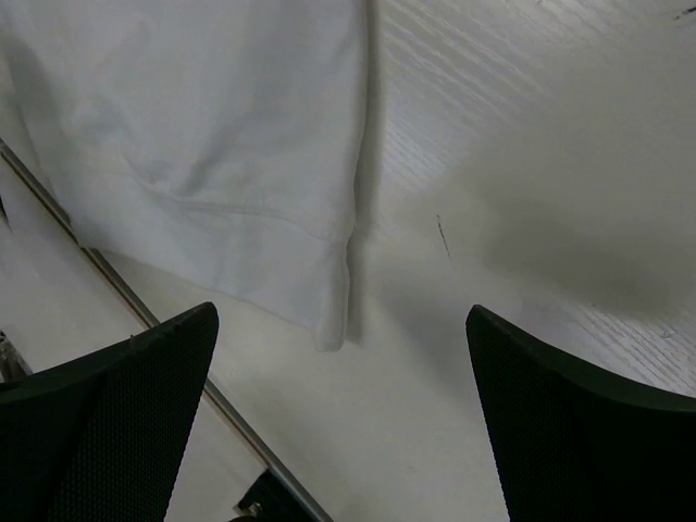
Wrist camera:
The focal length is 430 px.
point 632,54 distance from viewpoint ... 11.3 centimeters.
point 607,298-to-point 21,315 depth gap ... 50.1 centimeters.
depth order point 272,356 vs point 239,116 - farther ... Point 272,356.
